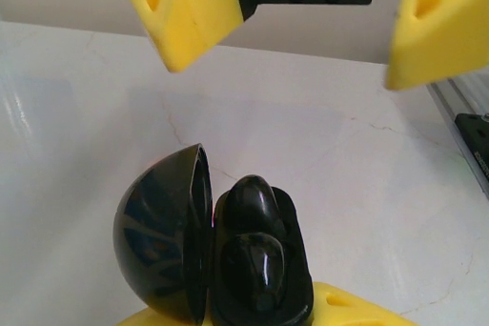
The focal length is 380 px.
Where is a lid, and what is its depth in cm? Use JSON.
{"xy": [164, 214], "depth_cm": 6.7}
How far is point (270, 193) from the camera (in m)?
0.09
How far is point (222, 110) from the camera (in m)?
0.42
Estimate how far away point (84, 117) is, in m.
0.39
